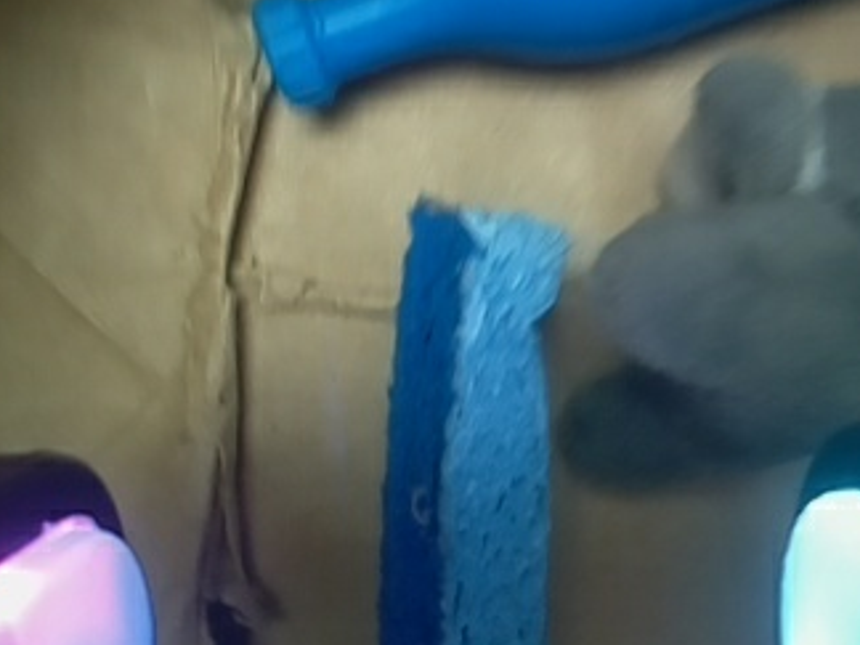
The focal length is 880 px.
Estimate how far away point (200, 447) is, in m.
0.13
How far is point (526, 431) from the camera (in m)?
0.11
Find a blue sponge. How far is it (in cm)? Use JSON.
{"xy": [465, 508], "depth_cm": 10.8}
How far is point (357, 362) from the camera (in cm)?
13.6
